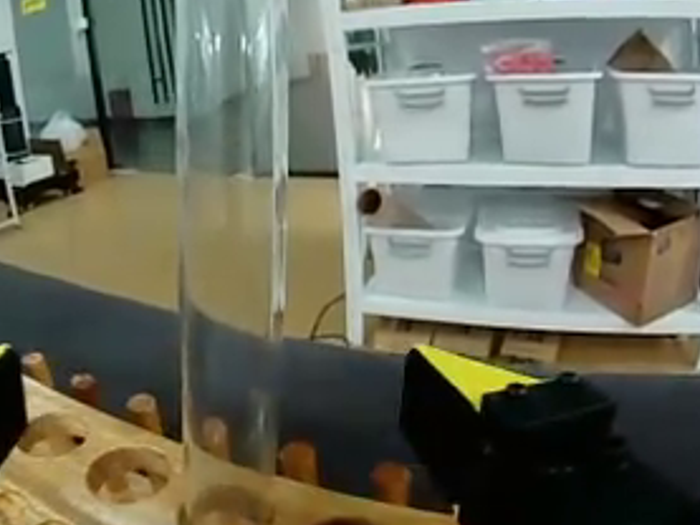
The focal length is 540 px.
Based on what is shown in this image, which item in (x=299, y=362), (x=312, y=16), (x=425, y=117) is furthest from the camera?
(x=312, y=16)

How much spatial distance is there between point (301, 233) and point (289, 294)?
0.64 metres

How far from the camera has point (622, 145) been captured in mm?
1229

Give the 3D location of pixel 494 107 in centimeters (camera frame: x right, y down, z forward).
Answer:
(42.0, -41.8, 143.5)

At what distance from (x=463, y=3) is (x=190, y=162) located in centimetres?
129.6

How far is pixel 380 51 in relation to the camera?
174.7 cm

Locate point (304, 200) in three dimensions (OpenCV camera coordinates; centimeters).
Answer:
(-26.5, -36.1, 310.2)

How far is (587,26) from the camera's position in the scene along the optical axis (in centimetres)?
147.9

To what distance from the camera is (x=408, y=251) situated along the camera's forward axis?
152.8 cm

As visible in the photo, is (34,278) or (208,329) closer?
(208,329)

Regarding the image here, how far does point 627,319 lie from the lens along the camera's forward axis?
1.36 metres

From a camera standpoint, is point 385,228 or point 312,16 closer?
point 385,228

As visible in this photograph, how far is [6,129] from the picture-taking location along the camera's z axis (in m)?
3.02

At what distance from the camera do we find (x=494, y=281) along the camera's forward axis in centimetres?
146.8

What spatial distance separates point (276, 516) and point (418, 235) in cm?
140.7

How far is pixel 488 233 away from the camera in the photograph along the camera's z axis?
143.6 cm

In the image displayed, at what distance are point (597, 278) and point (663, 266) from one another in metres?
0.22
